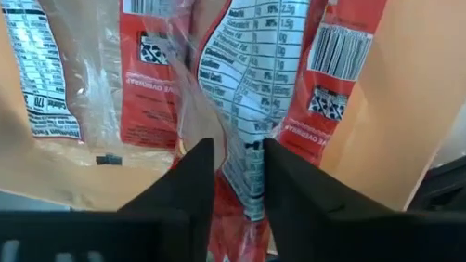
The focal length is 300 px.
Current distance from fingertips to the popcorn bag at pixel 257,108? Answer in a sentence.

Measured from the fingertips, the popcorn bag at pixel 257,108 is 2.2 cm away.

